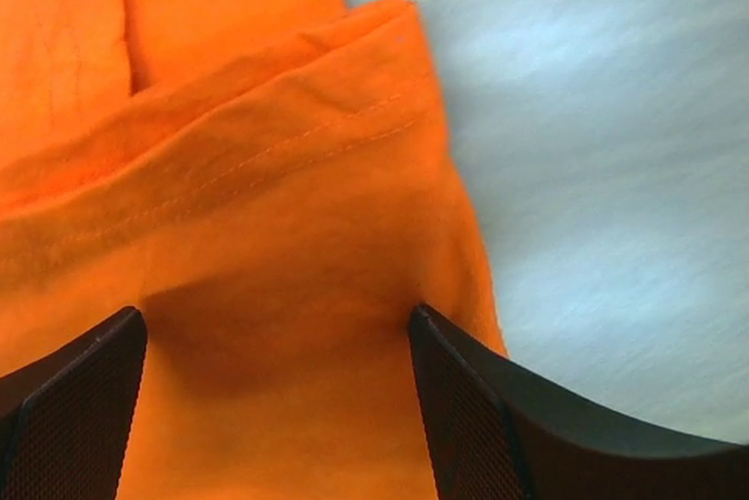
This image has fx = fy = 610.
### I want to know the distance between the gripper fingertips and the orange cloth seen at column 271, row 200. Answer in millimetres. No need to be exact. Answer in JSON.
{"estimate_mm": 30}

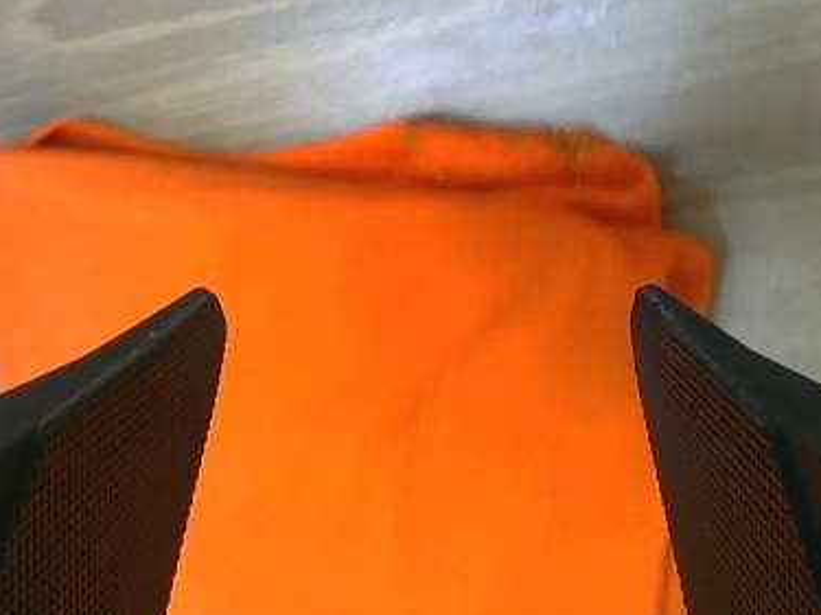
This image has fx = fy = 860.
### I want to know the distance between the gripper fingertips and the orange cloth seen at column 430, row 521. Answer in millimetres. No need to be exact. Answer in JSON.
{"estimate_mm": 111}

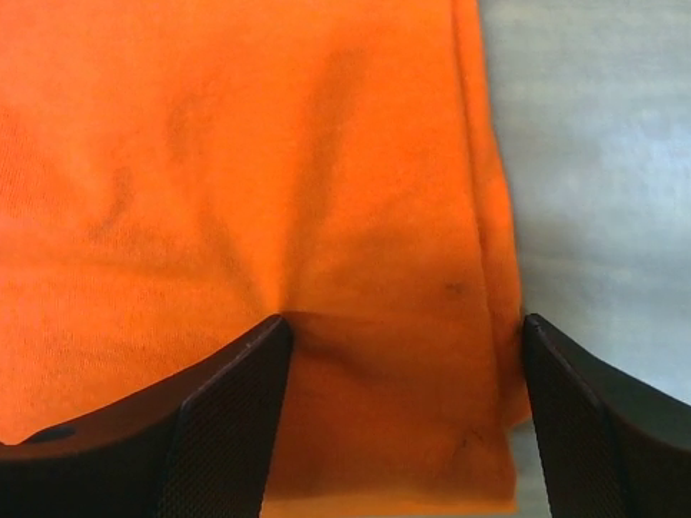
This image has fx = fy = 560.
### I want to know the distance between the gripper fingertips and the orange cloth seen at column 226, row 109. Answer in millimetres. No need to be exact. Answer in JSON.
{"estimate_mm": 74}

